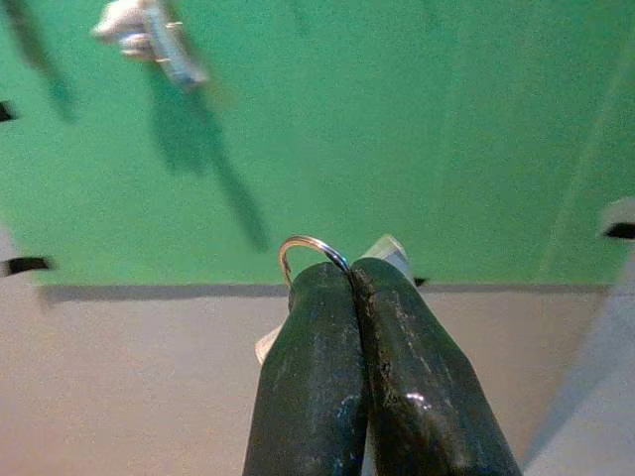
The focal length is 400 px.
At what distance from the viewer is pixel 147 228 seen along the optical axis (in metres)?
0.38

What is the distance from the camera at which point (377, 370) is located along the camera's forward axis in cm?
6.4

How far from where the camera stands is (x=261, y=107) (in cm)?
31.3

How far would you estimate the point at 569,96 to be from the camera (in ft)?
1.00

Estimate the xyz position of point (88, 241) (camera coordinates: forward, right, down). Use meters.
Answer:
(0.392, -0.224, 0.007)

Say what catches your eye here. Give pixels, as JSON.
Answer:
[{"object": "keys", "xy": [381, 250]}]

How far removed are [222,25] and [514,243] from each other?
31.2 cm

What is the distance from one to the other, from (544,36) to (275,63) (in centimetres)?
19.1

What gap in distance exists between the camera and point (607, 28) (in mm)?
278

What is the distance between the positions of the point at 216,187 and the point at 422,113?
183 mm

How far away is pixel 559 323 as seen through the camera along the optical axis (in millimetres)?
437

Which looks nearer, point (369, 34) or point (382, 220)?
point (369, 34)

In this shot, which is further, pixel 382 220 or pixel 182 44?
pixel 382 220

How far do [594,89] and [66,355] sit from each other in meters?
0.61

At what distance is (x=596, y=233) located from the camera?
37.1 centimetres

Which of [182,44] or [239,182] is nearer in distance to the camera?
[182,44]

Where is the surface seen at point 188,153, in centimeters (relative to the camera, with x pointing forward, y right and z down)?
(33.6, -10.9, -6.8)

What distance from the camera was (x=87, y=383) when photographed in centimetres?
52.8
